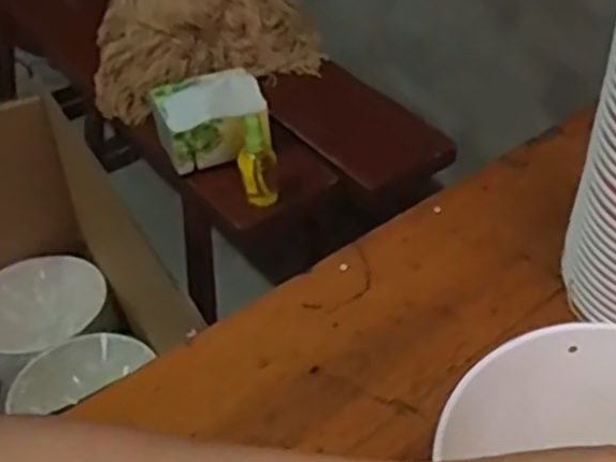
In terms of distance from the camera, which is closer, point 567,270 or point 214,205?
point 567,270

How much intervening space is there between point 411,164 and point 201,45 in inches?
14.17

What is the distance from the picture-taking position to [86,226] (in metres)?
0.96

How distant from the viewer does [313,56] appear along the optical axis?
124.8 centimetres

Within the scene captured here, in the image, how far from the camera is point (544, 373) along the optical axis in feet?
1.24

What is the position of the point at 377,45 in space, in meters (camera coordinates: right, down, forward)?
(0.132, -0.332, 1.391)

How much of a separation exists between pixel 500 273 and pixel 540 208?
0.09 metres

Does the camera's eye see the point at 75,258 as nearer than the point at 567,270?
No

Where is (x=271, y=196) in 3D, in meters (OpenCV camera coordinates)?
(-0.042, -0.043, 0.988)

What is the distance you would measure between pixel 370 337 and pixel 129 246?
471 millimetres

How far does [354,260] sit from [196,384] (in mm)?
163

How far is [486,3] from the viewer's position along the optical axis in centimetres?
112.5

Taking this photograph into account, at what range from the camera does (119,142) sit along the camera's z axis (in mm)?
1838

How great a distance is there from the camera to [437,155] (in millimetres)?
1030

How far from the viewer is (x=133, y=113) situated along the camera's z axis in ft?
3.73

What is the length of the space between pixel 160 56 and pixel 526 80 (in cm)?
53.4

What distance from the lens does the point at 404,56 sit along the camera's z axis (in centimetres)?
135.3

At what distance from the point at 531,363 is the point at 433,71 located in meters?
0.98

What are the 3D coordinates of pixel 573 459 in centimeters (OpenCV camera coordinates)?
(9.1, 7.8, 24.7)

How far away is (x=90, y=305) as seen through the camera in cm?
92.7
